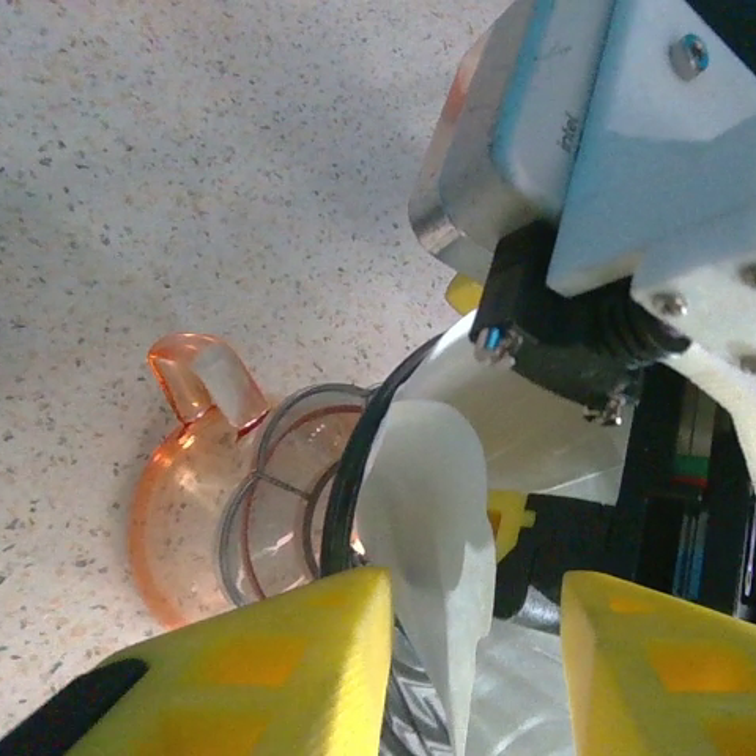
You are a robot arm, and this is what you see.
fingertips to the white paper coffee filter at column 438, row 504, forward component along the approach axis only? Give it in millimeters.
15 mm
